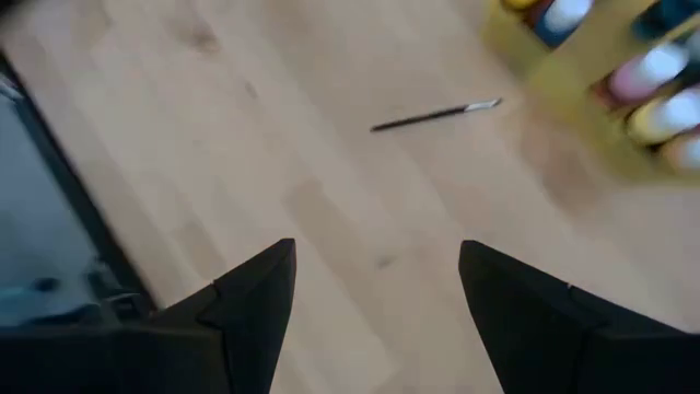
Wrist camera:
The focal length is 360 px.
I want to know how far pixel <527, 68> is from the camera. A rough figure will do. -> Close to 14 in.
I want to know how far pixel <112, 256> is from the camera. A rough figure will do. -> Close to 16 in.
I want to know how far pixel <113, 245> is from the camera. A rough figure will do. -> Close to 17 in.
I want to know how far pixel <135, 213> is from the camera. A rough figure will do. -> Close to 17 in.
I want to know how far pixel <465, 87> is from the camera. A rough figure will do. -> Close to 15 in.
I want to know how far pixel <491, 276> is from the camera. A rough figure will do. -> Close to 3 in.
